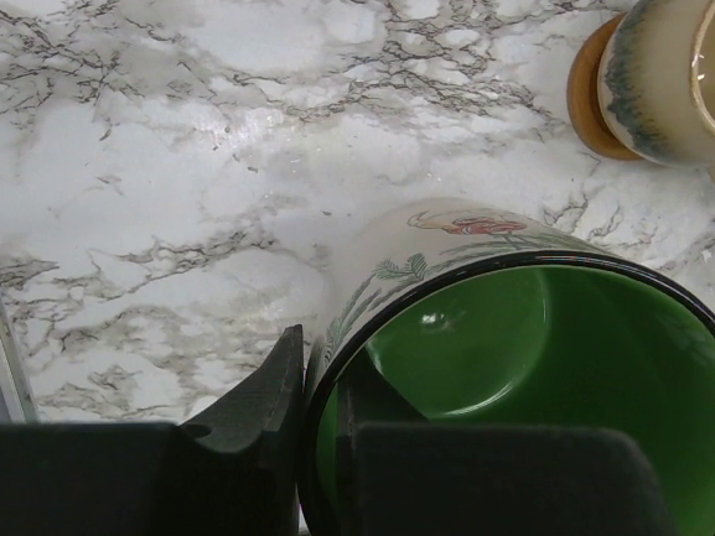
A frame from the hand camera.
> How far does the camera sit from the spot at (x=622, y=338)?
about 6.0 inches
> In this picture, how far from the camera is the spot at (x=636, y=113)?
about 10.0 inches
> At what distance from the camera does the spot at (x=205, y=214) appear?
about 12.2 inches
